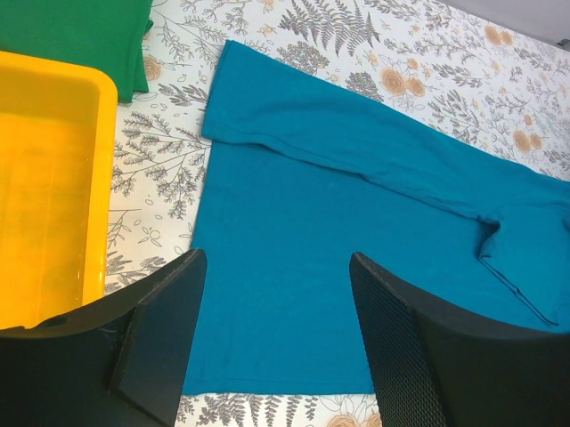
Tell me the distance from the viewpoint to the teal cloth near x=323, y=175. 382 mm
Is the teal cloth near x=323, y=175 left or right of the robot hand? right
